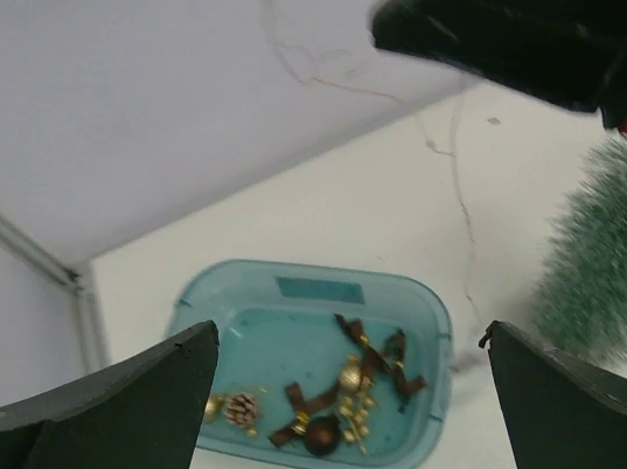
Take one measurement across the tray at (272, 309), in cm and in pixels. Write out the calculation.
Real span ≈ 25.2 cm
Edge pixels: (297, 466), (320, 267)
Apparent span = √((320 − 297)² + (466 − 267)²) = 200 px
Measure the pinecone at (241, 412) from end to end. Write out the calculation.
Real span ≈ 4.1 cm
Edge pixels: (241, 393), (241, 426)
Apparent span = 426 − 393 = 33 px
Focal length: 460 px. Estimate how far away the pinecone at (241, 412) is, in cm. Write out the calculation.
Depth = focal length × real span / apparent span = 460 × 4.1 / 33 = 57.2 cm
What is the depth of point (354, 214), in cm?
76.2
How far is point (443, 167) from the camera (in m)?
0.792
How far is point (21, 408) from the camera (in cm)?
8.1
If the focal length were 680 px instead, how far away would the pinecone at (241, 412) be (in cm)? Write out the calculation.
Depth = focal length × real span / apparent span = 680 × 4.1 / 33 = 84.5 cm
